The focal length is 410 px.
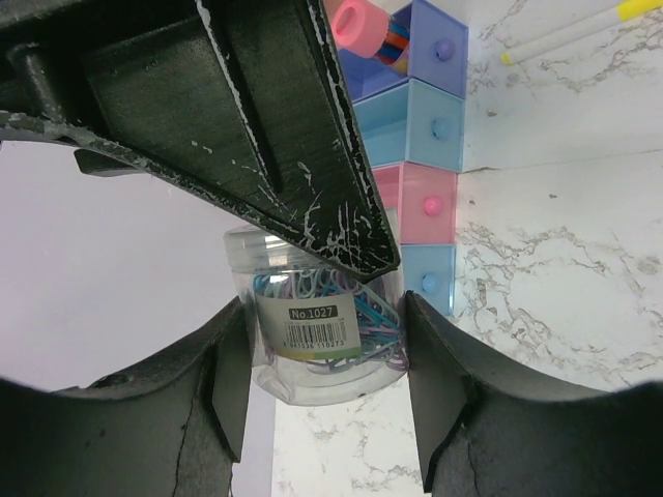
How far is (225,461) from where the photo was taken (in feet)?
0.315

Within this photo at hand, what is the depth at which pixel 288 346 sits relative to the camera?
119mm

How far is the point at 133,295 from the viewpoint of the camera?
22.79 inches

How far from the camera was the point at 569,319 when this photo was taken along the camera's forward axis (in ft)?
1.039

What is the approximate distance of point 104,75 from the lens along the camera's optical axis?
91 mm

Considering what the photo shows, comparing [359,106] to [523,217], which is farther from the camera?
[359,106]

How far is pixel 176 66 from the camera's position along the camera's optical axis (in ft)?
0.300

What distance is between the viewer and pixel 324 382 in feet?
0.388

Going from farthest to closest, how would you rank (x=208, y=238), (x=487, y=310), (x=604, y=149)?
(x=208, y=238), (x=487, y=310), (x=604, y=149)

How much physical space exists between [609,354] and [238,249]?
0.294m

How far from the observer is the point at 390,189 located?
0.472 meters

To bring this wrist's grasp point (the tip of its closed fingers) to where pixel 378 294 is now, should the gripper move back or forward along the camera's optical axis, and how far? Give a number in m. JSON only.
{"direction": "back", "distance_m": 0.033}

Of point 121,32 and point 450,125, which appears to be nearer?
point 121,32

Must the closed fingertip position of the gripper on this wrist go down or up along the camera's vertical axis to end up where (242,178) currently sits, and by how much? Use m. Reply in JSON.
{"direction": "up", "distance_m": 0.036}

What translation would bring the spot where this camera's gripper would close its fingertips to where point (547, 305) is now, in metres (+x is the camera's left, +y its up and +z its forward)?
(-0.174, -0.027, 0.181)

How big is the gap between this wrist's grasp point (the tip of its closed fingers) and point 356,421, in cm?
43.3

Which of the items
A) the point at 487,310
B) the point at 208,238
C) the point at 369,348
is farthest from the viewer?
the point at 208,238

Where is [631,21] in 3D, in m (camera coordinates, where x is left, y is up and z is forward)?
(-0.211, 0.164, 0.289)

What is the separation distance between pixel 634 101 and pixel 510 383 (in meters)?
0.311

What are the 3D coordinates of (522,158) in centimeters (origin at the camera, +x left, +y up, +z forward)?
(-16.2, 8.0, 35.3)

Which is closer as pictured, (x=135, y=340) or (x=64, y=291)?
(x=64, y=291)

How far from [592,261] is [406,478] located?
1.019ft

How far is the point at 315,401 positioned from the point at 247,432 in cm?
65.0

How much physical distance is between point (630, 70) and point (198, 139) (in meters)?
0.326

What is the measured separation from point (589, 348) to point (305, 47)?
1.028 feet

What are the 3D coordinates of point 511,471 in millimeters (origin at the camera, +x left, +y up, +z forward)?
(-26, -34, 61)

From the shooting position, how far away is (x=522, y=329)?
34.8 centimetres
